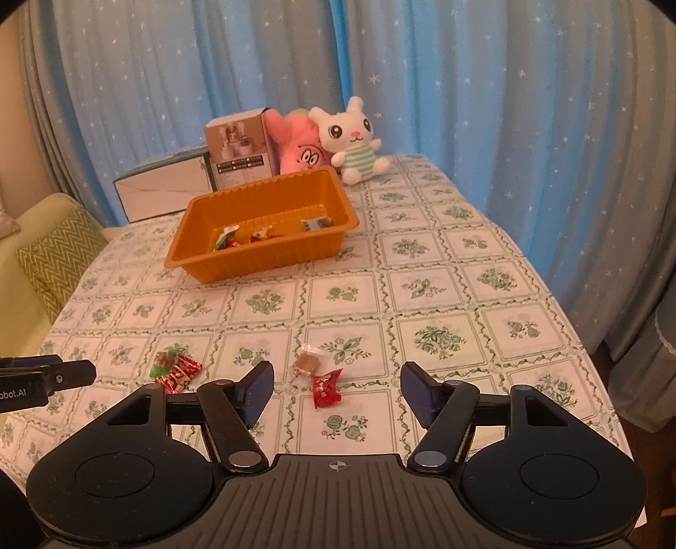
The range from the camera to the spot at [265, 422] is 27.1 cm.
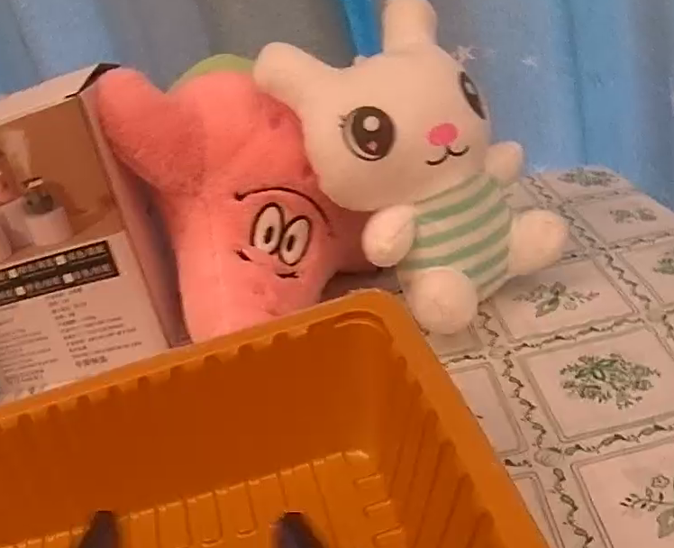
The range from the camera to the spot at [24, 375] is 42.6 cm.
